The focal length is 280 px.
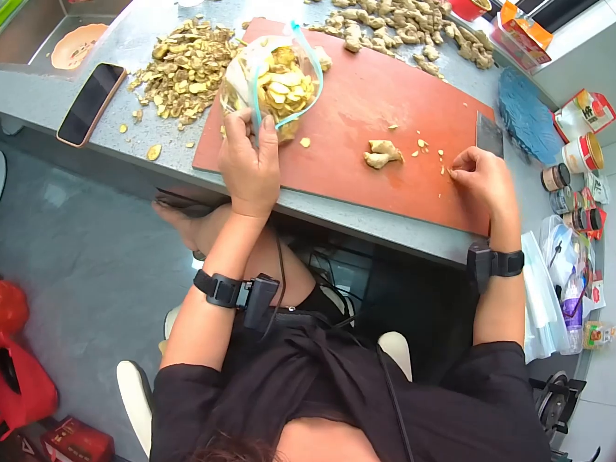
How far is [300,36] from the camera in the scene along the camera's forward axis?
29.8 cm

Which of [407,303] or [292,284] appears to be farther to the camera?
[407,303]

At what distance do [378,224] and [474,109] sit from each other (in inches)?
13.67

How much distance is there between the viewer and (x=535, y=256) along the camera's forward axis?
1.424ft

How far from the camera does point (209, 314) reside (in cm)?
30.9

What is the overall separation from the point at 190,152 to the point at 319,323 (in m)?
0.35

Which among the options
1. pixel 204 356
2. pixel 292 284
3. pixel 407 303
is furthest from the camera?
pixel 407 303

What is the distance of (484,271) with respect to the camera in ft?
1.08

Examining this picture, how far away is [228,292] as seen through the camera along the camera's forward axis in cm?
31.9

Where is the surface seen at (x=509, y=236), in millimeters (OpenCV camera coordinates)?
(270, 11, 313)

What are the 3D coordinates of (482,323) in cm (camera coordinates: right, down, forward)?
(25.6, 14.1, 34.7)

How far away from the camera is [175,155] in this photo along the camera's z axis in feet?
1.16

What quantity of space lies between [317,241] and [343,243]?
11.0cm

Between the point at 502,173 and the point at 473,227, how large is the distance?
0.12m

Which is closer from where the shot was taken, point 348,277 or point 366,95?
point 366,95

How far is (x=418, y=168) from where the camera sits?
0.42 m

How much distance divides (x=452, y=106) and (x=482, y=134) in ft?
0.28

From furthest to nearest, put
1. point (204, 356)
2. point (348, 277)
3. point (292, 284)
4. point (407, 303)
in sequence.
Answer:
point (348, 277) > point (407, 303) > point (292, 284) > point (204, 356)

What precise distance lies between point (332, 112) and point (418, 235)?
22.9 cm

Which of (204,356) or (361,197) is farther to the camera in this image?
(361,197)

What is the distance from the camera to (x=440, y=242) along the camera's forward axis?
0.42 meters

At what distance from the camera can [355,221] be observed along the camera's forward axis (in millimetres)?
396

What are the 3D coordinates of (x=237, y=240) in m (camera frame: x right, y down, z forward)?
(-0.081, 0.011, 0.323)
